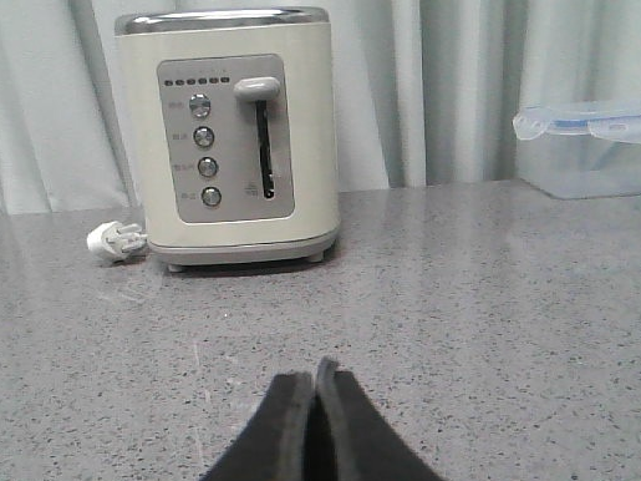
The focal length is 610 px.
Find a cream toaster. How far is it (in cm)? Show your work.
Position in the image: (232, 138)
Edges: (135, 144), (334, 131)
Size in pixels = sqrt((334 - 135)^2 + (144 - 131)^2) = 199 px
Real size ≈ 13.8 cm
Distance from the camera = focal length * real size / size in pixels = 610 * 13.8 / 199 = 42.3 cm
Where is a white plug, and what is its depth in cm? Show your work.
Position in the image: (115, 238)
Edges: (112, 221), (120, 262)
Size in pixels = sqrt((120 - 112)^2 + (262 - 221)^2) = 42 px
Real size ≈ 3.4 cm
Distance from the camera = focal length * real size / size in pixels = 610 * 3.4 / 42 = 49.4 cm
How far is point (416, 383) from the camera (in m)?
0.300
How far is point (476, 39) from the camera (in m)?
0.644
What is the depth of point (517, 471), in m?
0.237
